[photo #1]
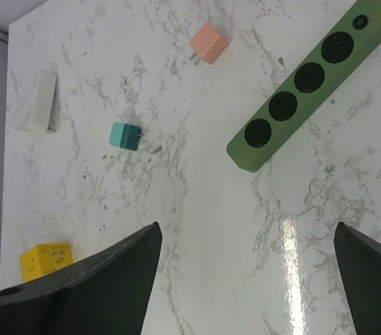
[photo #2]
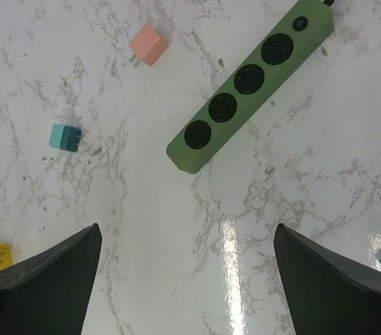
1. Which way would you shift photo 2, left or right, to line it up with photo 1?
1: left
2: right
2
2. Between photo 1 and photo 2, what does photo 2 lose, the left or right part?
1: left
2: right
1
